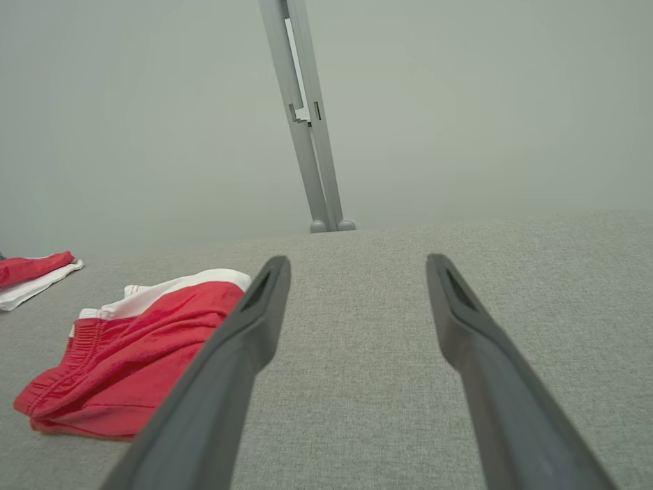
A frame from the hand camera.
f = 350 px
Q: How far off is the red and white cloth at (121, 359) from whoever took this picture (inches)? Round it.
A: ~10 inches
